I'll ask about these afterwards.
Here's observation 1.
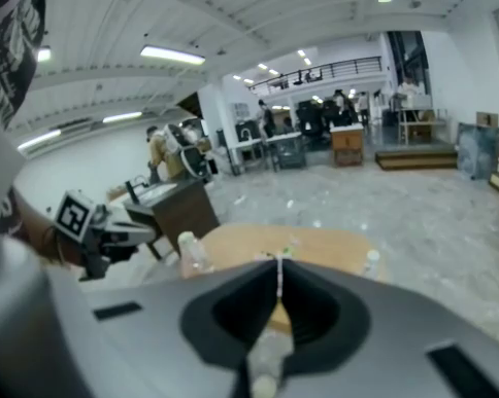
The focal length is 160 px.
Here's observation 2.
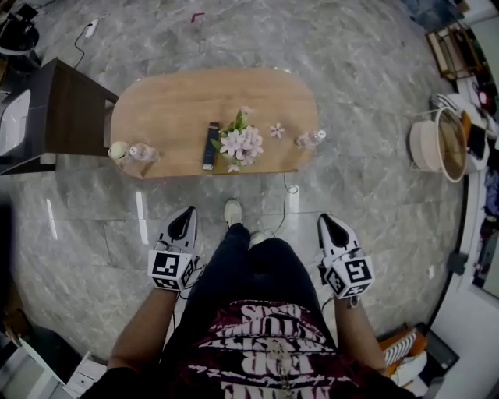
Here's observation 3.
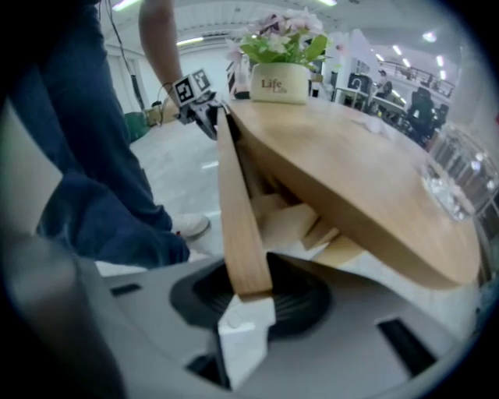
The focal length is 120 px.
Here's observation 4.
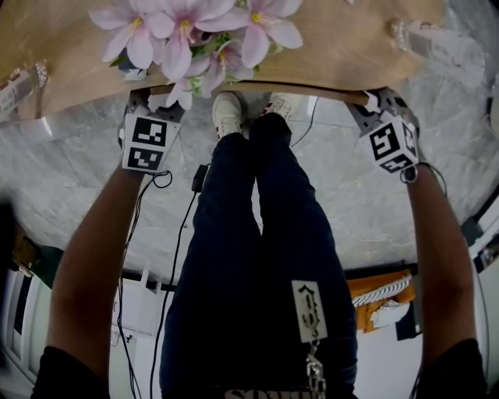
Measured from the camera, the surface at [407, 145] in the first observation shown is 2.0m away.
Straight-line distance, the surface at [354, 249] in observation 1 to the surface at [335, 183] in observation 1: 1.9m.
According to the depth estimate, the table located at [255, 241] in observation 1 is 0.9m from the camera.
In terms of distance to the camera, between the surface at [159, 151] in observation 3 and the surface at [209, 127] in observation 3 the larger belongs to the surface at [159, 151] in observation 3.
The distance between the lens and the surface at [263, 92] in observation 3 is 0.2m.
